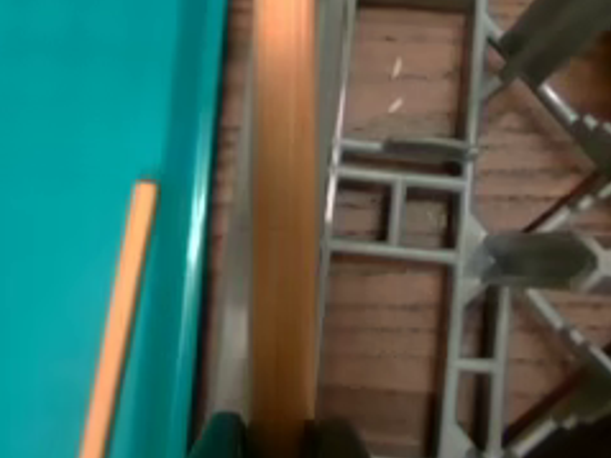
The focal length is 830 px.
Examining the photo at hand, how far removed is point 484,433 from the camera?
21.1cm

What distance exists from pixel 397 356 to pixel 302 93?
146 mm

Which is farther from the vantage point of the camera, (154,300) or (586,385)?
(154,300)

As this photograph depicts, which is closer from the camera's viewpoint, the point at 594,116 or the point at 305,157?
the point at 305,157

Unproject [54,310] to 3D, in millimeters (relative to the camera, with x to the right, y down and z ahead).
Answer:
(-69, 22, 229)

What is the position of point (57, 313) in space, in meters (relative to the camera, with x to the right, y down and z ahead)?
(-0.068, 0.023, 0.229)

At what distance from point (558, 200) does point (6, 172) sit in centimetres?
15.4

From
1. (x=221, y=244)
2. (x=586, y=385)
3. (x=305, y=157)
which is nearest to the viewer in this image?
(x=305, y=157)

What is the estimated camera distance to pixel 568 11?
0.154 meters

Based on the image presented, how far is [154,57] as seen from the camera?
0.232m

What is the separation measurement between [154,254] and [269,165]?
14.2 centimetres

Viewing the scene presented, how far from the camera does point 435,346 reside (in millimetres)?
225

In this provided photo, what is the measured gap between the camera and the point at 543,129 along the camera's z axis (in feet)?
0.753

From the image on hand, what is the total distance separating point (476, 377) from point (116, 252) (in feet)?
0.333

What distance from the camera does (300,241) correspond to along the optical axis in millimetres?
90

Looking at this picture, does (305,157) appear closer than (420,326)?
Yes

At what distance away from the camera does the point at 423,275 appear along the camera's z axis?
0.739 ft

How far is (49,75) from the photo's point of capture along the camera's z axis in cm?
23.2

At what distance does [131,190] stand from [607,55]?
0.446ft

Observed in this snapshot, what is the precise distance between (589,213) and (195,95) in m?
0.110

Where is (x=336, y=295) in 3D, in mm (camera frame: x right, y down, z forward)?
(8, 18, 226)

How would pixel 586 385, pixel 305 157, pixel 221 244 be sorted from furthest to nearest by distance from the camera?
1. pixel 221 244
2. pixel 586 385
3. pixel 305 157

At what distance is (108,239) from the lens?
0.229 meters
